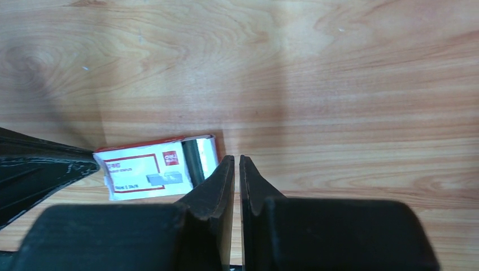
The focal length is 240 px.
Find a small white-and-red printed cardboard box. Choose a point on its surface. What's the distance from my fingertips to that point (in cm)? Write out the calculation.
Where the fingertips would meet: pixel (227, 163), depth ≈ 14.9 cm
Small white-and-red printed cardboard box: pixel (145, 166), depth ≈ 16.6 cm
Forward = object depth - fingertip depth = 16.6 - 14.9 = 1.7 cm
Right of the fingertips ≈ -5.7 cm
Down from the fingertips ≈ 0.5 cm
Straight-line distance = √(forward² + right² + down²) = √(1.7² + (-5.7)² + 0.5²) = 6.0 cm
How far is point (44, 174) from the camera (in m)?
0.15
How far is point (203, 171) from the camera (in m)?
0.16
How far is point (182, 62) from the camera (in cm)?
15.4
